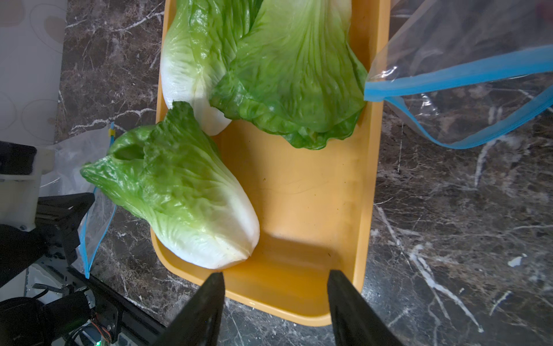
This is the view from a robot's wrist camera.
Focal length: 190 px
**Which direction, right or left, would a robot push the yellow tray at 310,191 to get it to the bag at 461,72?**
Right.

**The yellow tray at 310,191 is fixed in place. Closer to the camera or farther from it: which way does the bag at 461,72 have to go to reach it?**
Farther.

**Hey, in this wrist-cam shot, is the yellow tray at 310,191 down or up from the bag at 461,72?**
Down.

